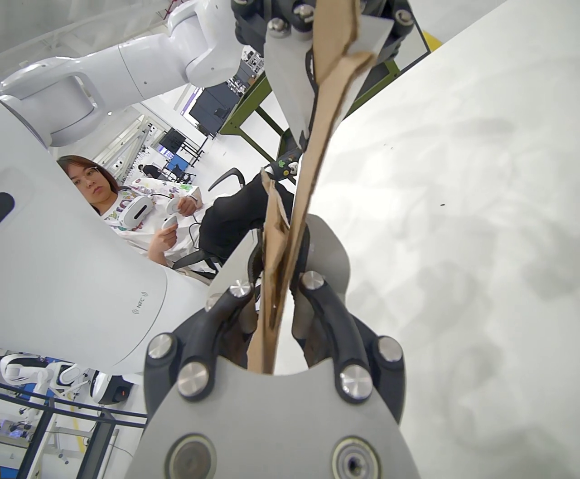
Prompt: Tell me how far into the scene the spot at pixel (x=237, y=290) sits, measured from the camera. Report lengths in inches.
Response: 3.3

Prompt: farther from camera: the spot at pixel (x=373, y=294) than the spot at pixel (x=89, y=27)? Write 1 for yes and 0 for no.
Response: 0

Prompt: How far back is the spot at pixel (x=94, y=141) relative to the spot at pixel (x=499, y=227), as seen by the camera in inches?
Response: 176.4

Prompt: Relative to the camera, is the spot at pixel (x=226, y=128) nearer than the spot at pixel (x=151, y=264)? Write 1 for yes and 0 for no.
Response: 0

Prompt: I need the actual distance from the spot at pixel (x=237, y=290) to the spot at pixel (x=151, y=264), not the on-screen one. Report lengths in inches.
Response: 16.7

